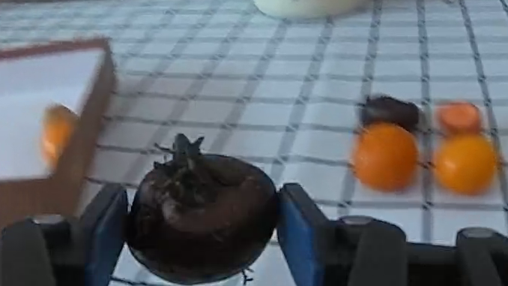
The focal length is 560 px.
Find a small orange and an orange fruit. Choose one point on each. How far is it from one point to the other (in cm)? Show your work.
Small orange: at (385, 158), depth ≈ 29.1 cm
Orange fruit: at (464, 162), depth ≈ 27.5 cm
Gap across the image ≈ 4.1 cm
Depth gap = 29.1 - 27.5 = 1.6 cm
Total distance = √(gap across the image² + depth gap²) = √(4.1² + 1.6²) = 4.4 cm
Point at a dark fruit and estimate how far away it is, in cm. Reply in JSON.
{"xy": [201, 219], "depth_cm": 12.4}
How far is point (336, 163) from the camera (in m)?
0.338
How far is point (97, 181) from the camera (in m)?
0.355
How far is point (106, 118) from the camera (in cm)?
43.0
